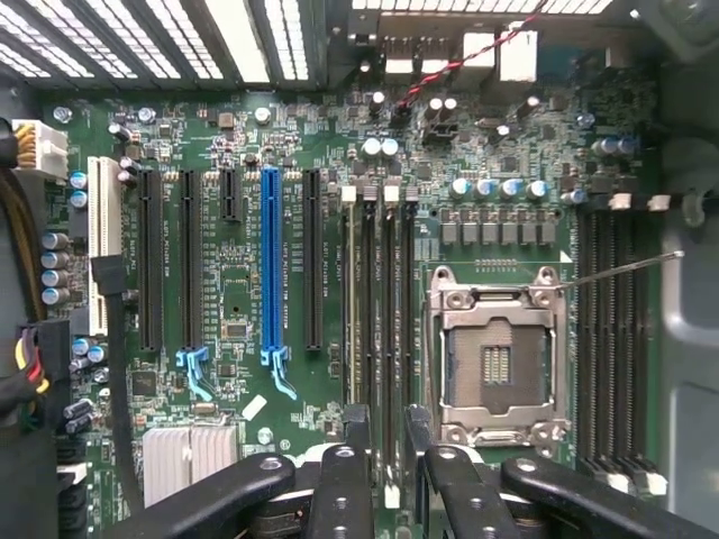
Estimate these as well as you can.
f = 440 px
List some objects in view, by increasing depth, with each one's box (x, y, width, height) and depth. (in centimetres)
1. white PCI slot: [88, 157, 34, 179]; 21.0 cm
2. blue PCIe slot: [261, 166, 36, 234]; 21.4 cm
3. cylindrical capacitor: [40, 252, 30, 18]; 21.5 cm
4. cylindrical capacitor: [42, 287, 29, 18]; 21.5 cm
5. cylindrical capacitor: [69, 171, 19, 19]; 21.5 cm
6. cylindrical capacitor: [42, 232, 28, 18]; 21.5 cm
7. cylindrical capacitor: [40, 270, 29, 17]; 21.5 cm
8. cylindrical capacitor: [70, 190, 19, 19]; 21.5 cm
9. cylindrical capacitor: [65, 414, 27, 21]; 21.6 cm
10. cylindrical capacitor: [87, 345, 20, 19]; 21.6 cm
11. cylindrical capacitor: [108, 122, 23, 21]; 21.7 cm
12. black PCIe slot: [180, 171, 23, 179]; 21.7 cm
13. black RAM slot: [220, 170, 23, 52]; 21.8 cm
14. cylindrical capacitor: [63, 399, 30, 21]; 22.0 cm
15. black RAM slot: [137, 171, 27, 182]; 22.0 cm
16. black PCIe slot: [302, 170, 22, 181]; 22.0 cm
17. cylindrical capacitor: [362, 137, 20, 20]; 22.2 cm
18. cylindrical capacitor: [499, 179, 22, 21]; 22.5 cm
19. cylindrical capacitor: [526, 180, 22, 21]; 22.6 cm
20. silver CPU socket: [425, 266, 145, 191]; 23.1 cm

